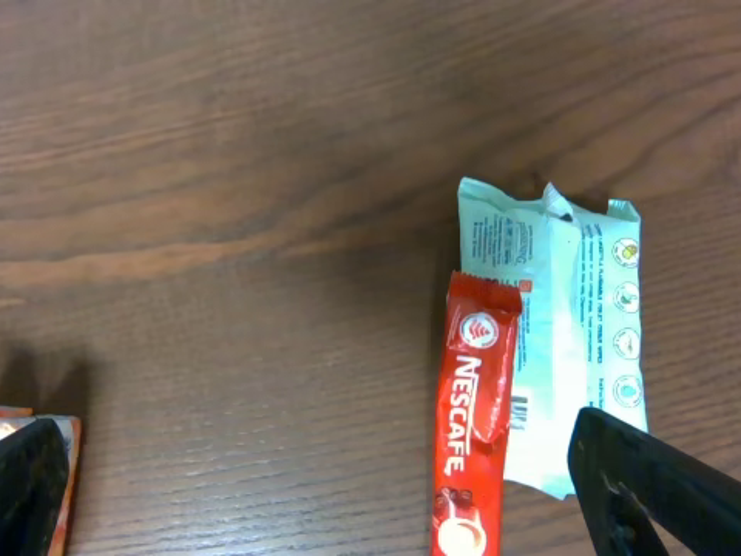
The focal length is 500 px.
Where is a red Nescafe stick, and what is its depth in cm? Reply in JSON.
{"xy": [474, 417], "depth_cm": 19.9}
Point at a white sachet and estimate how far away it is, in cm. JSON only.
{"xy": [584, 309], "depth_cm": 20.6}
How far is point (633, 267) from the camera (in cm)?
20.5
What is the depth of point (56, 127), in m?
0.288
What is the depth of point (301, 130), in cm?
26.9
